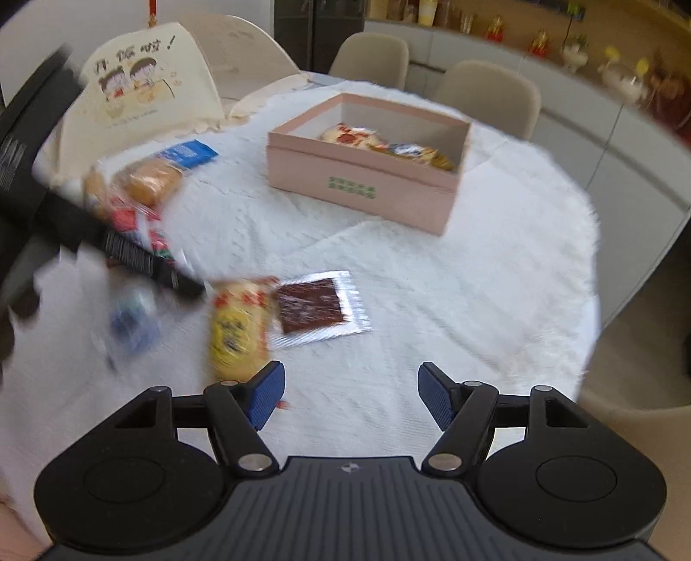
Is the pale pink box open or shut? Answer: It is open.
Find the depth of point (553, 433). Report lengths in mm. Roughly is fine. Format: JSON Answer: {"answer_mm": 60}
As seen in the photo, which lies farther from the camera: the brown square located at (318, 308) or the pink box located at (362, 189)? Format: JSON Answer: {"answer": "pink box"}
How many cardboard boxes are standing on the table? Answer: There is one box on the table.
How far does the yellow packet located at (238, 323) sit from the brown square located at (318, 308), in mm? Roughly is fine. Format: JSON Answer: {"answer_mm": 63}
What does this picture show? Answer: A black gripper is above a table with a white cloth, where several snack packets and a pale pink box are laid out, with chairs and cabinets around it.
